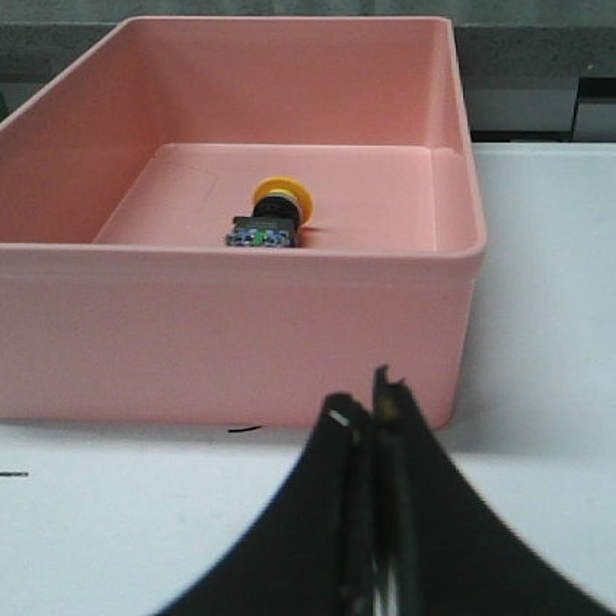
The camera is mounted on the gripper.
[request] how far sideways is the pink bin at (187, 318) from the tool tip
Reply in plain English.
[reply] Should be 72 millimeters left.
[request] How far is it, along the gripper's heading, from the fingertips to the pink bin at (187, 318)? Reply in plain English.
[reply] 160 millimeters more.
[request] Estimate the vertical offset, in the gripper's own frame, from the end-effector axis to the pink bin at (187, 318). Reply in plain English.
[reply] Move the gripper 55 millimeters down.
